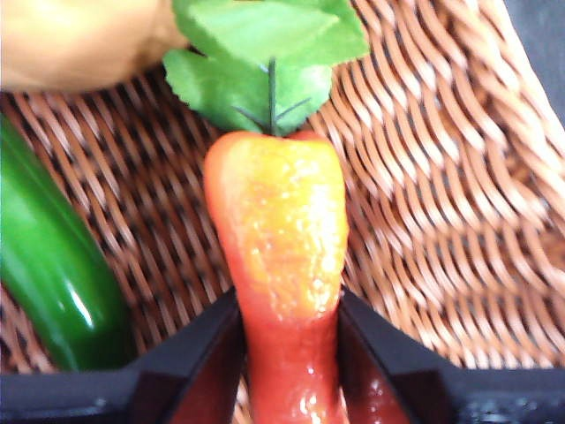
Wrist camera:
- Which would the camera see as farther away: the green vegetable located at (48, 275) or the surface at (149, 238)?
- the surface at (149, 238)
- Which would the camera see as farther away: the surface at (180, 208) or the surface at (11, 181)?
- the surface at (180, 208)
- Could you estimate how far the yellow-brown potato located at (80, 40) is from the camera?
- 94 mm
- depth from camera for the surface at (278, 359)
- 100 mm
